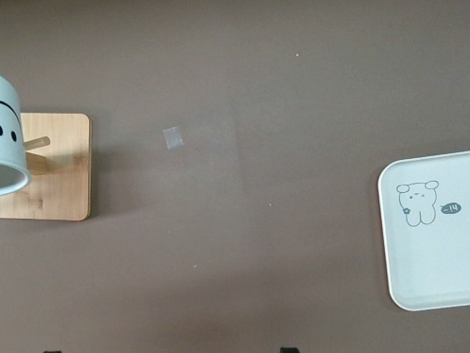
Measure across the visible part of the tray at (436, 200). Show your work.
Physical span ≈ 21.9 cm
Opposite edges: (435, 156), (451, 306)
Span in the image = √((451 - 435)² + (306 - 156)²) = 151 px
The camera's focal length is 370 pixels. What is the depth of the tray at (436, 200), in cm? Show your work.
Distance from the camera = focal length · physical span / span in the image = 370 · 21.9 / 151 = 53.7 cm
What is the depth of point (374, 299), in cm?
53.8
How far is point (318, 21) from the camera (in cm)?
52.5
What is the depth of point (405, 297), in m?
0.53
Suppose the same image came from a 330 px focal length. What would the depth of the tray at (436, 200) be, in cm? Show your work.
Distance from the camera = focal length · physical span / span in the image = 330 · 21.9 / 151 = 47.9 cm
